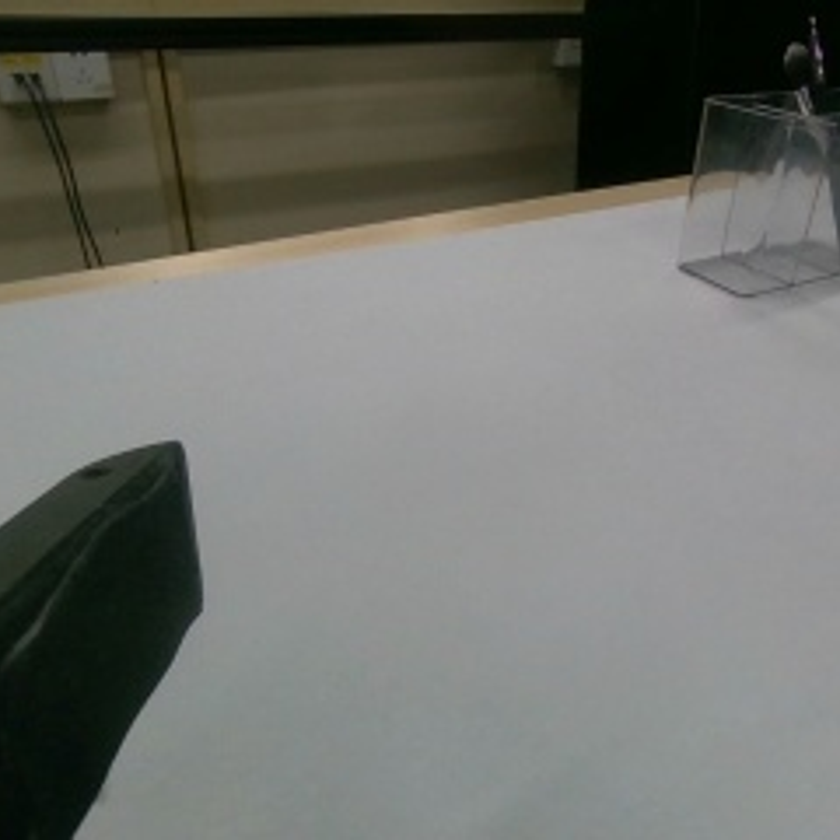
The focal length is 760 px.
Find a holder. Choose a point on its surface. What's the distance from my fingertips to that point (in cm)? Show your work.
Where the fingertips would meet: pixel (546, 464), depth ≈ 11.2 cm
Holder: pixel (803, 166), depth ≈ 40.3 cm
Ahead = object depth − fingertip depth = 40.3 − 11.2 = 29.1 cm
Right of the fingertips ≈ 16.6 cm
Down from the fingertips ≈ -14.2 cm
Distance = √(ahead² + right² + down²) = √(29.1² + 16.6² + (-14.2)²) = 36.4 cm
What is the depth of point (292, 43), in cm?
106.2
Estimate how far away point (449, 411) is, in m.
0.32
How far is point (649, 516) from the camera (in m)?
0.27
